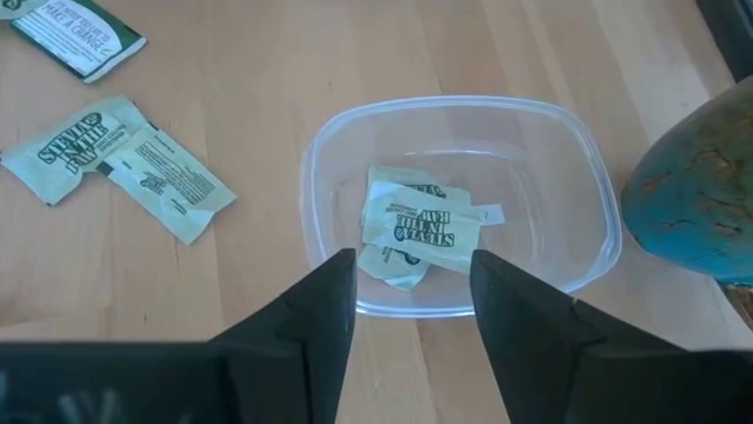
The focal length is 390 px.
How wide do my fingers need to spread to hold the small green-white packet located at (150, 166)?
approx. 34 millimeters
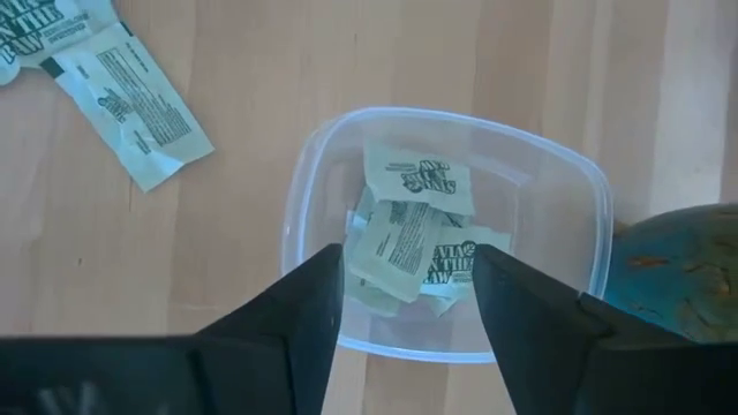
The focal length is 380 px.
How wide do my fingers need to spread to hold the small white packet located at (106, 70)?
approx. 35 millimeters
